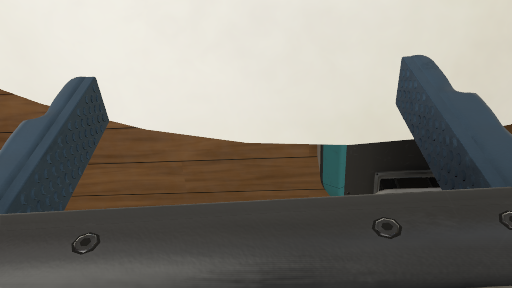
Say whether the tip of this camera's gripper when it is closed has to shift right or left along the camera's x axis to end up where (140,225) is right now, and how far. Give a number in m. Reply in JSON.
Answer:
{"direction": "left", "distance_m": 0.018}

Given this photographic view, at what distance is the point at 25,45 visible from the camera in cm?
52.4

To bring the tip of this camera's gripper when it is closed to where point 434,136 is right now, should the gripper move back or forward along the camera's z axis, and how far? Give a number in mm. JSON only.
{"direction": "back", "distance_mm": 35}

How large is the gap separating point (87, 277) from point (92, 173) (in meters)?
1.584

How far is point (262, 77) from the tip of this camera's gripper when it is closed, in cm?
37.8

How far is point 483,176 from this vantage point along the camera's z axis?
3.94 inches

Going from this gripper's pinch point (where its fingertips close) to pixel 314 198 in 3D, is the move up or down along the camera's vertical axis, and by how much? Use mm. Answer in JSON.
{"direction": "down", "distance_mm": 30}

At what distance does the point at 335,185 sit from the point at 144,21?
84.7 centimetres

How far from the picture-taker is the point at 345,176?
118.5cm

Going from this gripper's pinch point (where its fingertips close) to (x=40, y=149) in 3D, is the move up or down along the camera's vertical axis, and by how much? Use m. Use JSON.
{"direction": "down", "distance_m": 0.022}

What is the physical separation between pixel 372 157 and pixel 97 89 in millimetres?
1058

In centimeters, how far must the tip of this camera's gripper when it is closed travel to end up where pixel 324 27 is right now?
36.6

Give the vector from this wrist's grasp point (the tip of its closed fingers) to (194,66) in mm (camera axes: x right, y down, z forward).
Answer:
(-73, -75, 368)

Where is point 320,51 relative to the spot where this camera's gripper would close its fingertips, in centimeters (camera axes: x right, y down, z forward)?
(8.0, -9.0, 35.3)

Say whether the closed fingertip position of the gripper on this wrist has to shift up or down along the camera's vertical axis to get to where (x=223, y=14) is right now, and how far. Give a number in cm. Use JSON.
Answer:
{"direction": "up", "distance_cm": 12.8}

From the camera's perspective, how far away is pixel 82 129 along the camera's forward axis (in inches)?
5.69

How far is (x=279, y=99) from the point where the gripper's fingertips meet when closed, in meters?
0.391

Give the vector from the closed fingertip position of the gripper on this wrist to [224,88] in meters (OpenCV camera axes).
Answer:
(-0.037, -0.050, 0.382)

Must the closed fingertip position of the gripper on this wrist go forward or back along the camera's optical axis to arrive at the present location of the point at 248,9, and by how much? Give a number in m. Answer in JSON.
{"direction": "forward", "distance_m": 0.330}

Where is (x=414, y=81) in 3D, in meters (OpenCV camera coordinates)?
(0.052, -0.020, 0.141)
